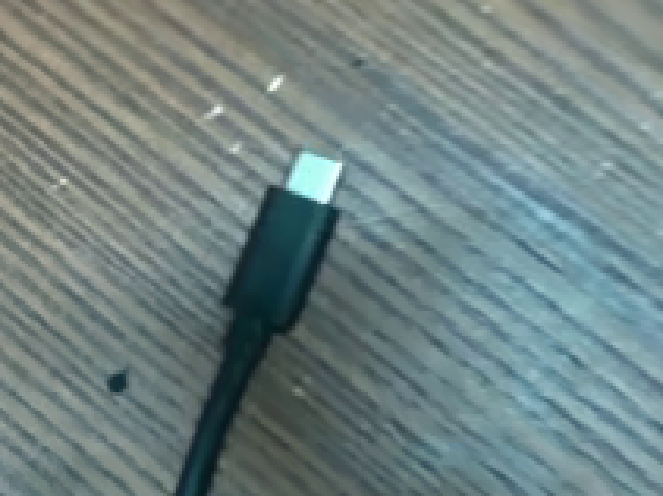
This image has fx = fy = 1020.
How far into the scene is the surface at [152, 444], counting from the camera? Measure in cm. 15.9
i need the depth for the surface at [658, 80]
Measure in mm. 167
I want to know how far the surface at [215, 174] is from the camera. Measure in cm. 16.4
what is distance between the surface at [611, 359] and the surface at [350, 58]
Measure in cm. 6.3
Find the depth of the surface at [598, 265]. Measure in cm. 16.3
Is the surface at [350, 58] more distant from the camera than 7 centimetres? yep
